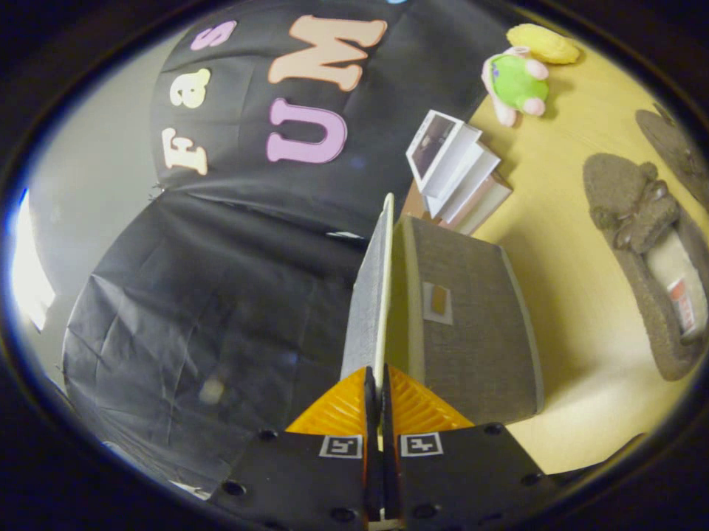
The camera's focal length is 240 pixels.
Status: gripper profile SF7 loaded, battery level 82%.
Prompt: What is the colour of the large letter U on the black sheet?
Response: The large letter U is purple.

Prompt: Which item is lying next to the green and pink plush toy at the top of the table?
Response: A yellow object

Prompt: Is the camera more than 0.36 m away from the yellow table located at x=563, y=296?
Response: No

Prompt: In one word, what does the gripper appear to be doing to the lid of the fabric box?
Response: Opening

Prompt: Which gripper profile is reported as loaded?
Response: The loaded gripper profile is SF7.

